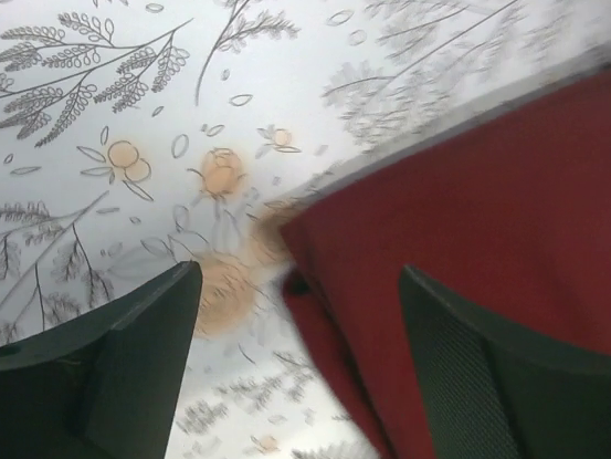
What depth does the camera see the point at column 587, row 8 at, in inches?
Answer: About 9.2 inches
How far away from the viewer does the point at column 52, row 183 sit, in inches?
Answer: About 6.1 inches
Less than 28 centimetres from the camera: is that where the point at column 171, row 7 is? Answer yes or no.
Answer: Yes
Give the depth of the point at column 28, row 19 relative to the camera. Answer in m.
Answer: About 0.138 metres
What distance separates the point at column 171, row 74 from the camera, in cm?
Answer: About 16.0 centimetres
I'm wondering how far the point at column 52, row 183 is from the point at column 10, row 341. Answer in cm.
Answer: About 6.4 centimetres
